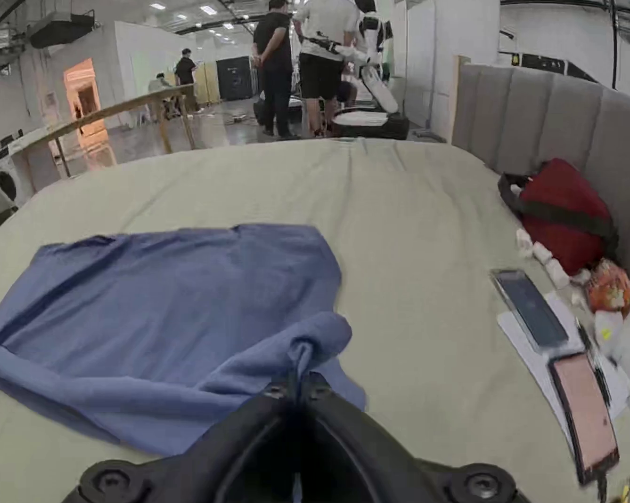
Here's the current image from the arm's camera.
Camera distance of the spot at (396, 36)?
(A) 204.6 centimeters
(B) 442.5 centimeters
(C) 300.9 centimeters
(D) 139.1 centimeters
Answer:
(C) 300.9 centimeters
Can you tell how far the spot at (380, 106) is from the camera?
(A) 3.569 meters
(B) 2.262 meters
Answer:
(B) 2.262 meters
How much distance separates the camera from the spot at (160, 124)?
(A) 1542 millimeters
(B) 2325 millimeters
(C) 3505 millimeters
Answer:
(A) 1542 millimeters
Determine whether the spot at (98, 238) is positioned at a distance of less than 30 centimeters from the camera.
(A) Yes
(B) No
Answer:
(B) No
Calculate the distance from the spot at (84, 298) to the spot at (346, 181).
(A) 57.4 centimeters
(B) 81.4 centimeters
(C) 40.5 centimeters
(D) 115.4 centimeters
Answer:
(A) 57.4 centimeters
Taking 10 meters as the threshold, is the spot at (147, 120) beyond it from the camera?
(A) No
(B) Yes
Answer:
(A) No
